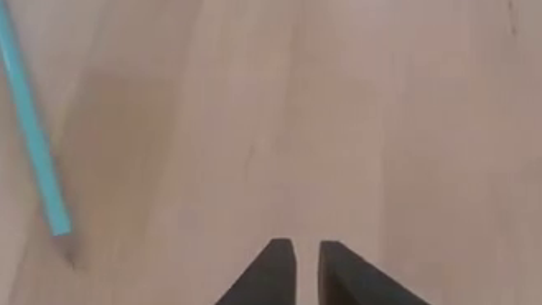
Ignoring sideways offset, the pencil seen at x=28, y=107 is ahead of the fingertips along the gripper's pointing direction by 13.3 cm.
Seen from the wrist camera, the pencil seen at x=28, y=107 is offset from the fingertips by 11.0 cm left.
